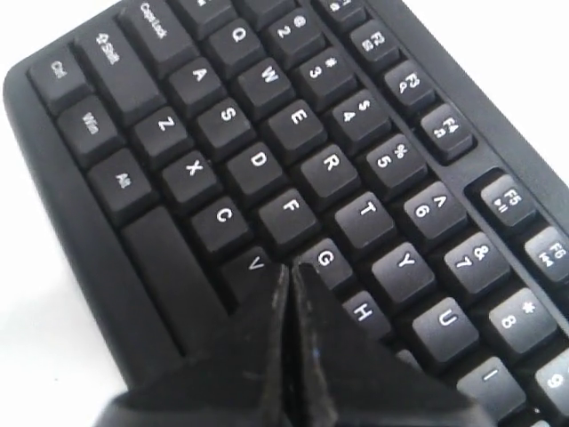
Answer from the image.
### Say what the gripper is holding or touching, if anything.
The gripper's closed fingertips are over the keyboard near the V, G and H keys and don't appear to hold anything, though I can't tell whether they're touching the keys.

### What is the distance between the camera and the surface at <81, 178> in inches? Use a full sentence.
From the viewpoint of this photo, the surface at <81, 178> is 6 inches away.

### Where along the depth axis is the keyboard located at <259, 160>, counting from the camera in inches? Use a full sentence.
The estimated depth of the keyboard located at <259, 160> from the camera is 6 inches.

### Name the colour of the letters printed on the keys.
White

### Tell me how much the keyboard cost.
I can't tell what the keyboard cost from the photo.

